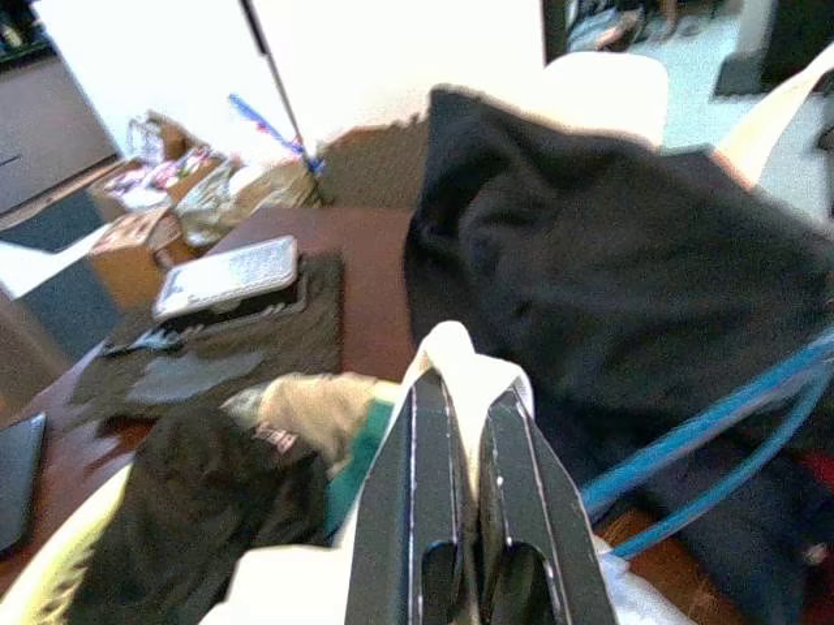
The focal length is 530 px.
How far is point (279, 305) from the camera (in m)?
0.571
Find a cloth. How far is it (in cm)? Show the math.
Pixel: (137, 384)
Edge pixels: (74, 390), (341, 308)
Size in pixels = √((341 - 74)² + (390 - 308)²) = 279 px
Actual size ≈ 28.9 cm
Depth = focal length × actual size / size in pixels = 530 × 28.9 / 279 = 54.9 cm
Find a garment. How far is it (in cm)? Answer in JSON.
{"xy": [609, 266], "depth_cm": 34.4}
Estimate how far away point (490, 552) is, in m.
0.072
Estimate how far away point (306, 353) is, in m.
0.534
